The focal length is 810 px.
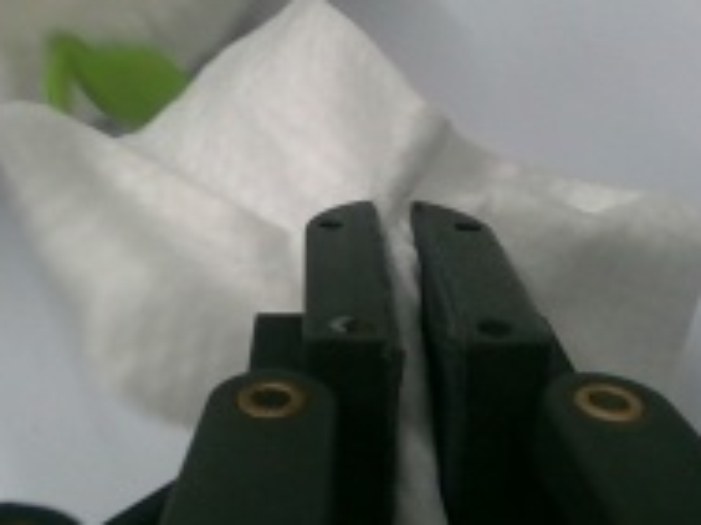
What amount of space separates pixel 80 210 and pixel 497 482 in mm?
72

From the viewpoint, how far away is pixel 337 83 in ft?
0.402

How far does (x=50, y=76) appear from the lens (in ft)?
0.556

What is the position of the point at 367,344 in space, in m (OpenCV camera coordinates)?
(0.001, 0.007, 0.075)

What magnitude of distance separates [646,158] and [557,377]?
12.0 cm

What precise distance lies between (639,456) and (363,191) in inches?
2.35

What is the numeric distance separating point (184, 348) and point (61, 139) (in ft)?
0.148

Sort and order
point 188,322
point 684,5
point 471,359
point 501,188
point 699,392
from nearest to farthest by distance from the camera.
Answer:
point 471,359 < point 188,322 < point 501,188 < point 699,392 < point 684,5

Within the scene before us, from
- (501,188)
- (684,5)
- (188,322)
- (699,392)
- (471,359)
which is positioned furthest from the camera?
(684,5)

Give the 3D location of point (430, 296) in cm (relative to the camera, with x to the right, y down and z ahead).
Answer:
(0.9, 0.4, 8.9)

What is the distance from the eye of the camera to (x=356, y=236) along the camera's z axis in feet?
0.311

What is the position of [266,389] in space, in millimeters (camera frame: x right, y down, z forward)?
(-7, 11, 72)

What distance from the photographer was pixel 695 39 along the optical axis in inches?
7.57

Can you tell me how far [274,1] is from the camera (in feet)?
0.725

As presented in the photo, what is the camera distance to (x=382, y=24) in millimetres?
210

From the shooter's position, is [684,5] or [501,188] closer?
[501,188]

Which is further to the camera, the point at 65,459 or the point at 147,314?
the point at 65,459

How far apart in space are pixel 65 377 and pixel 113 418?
0.65 inches

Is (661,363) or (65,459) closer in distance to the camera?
(661,363)

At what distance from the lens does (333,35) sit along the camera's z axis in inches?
5.05

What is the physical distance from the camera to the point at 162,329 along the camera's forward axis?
0.102m

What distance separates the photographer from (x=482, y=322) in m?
0.078

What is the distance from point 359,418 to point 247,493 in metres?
0.019
